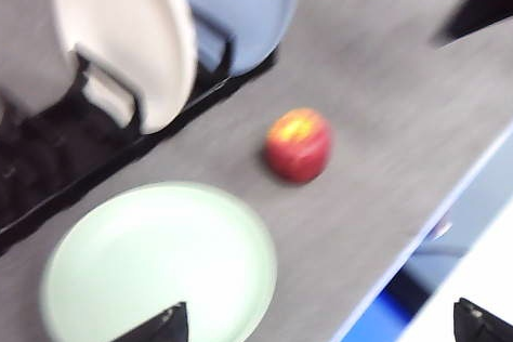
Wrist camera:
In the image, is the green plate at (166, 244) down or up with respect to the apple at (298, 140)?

Down.

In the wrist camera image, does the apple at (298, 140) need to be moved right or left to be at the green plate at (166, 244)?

Left.

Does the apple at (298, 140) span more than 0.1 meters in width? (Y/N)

N.

